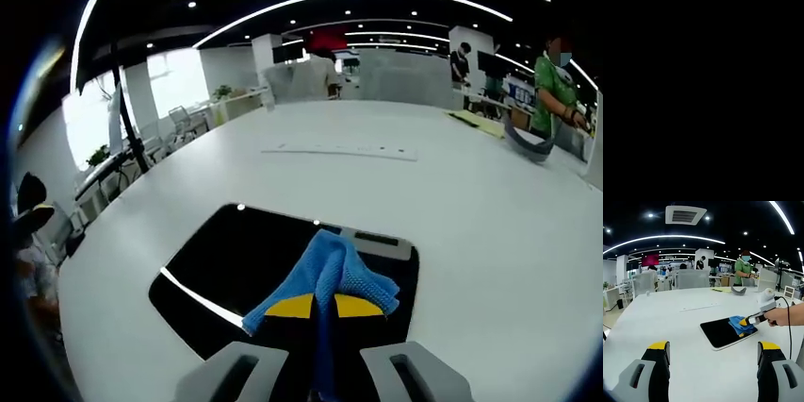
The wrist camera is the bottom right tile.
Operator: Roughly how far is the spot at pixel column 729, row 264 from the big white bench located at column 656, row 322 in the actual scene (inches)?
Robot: 263.4in.
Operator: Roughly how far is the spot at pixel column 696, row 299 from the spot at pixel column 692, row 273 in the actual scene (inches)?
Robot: 23.3in.
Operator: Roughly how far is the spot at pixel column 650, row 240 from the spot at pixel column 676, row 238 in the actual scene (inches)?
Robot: 59.6in.
